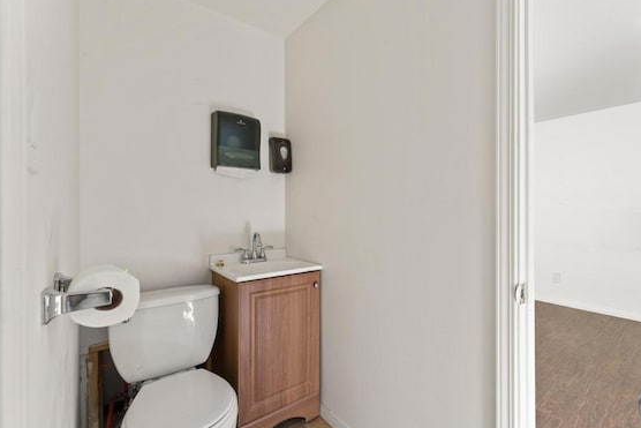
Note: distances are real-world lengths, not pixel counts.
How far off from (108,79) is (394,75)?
147 centimetres

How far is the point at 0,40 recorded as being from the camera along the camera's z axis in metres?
0.31

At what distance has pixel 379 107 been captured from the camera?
1.41 m

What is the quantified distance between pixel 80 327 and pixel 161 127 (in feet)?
3.65

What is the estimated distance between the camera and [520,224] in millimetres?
907

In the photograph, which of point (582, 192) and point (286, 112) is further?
point (582, 192)

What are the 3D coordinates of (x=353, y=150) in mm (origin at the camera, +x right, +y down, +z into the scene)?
(183, -339, 1568)

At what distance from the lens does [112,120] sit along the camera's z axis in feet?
5.31

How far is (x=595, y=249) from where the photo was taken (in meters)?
3.27

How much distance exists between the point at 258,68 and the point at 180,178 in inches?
36.8

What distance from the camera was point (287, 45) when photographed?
216 cm

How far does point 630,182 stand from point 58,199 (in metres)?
4.58

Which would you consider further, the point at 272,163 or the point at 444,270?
the point at 272,163

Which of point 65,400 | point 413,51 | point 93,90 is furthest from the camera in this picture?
point 93,90

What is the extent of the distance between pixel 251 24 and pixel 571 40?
7.03ft

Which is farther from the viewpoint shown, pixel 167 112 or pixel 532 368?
pixel 167 112

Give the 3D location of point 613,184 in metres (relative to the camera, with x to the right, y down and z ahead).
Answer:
(3.30, -0.34, 3.08)

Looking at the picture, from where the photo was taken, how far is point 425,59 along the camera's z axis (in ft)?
3.96

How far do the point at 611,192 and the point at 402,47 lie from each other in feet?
11.4

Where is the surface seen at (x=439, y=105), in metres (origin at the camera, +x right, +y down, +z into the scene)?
(0.48, -0.43, 1.16)

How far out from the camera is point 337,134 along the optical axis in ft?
5.54

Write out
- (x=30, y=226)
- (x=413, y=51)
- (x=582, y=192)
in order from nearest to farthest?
(x=30, y=226)
(x=413, y=51)
(x=582, y=192)

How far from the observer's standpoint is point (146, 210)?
1698 mm
